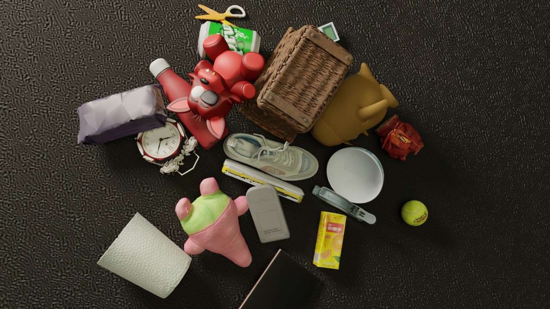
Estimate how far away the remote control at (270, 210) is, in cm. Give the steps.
Opposite edges: (258, 185), (275, 240)
Physical size across the view ≈ 13.9 cm
Size in pixels = √((275 − 258)² + (240 − 185)²) = 58 px
Focal length ≈ 390 px
Distance from the camera = focal length × physical size ÷ size in pixels = 390 × 13.9 ÷ 58 = 93.5 cm
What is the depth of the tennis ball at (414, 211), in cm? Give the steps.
Opposite edges: (400, 213), (428, 213)
Physical size across the view ≈ 7.1 cm
Size in pixels = 428 − 400 = 28 px
Distance from the camera = focal length × physical size ÷ size in pixels = 390 × 7.1 ÷ 28 = 98.9 cm
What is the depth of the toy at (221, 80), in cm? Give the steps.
Opposite edges: (258, 52), (211, 134)
Physical size across the view ≈ 20.4 cm
Size in pixels = √((258 − 211)² + (134 − 52)²) = 95 px
Distance from the camera = focal length × physical size ÷ size in pixels = 390 × 20.4 ÷ 95 = 83.7 cm
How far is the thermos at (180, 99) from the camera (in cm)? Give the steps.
Opposite edges: (150, 63), (216, 143)
Physical size across the view ≈ 24.4 cm
Size in pixels = √((216 − 150)² + (143 − 63)²) = 104 px
Distance from the camera = focal length × physical size ÷ size in pixels = 390 × 24.4 ÷ 104 = 91.5 cm
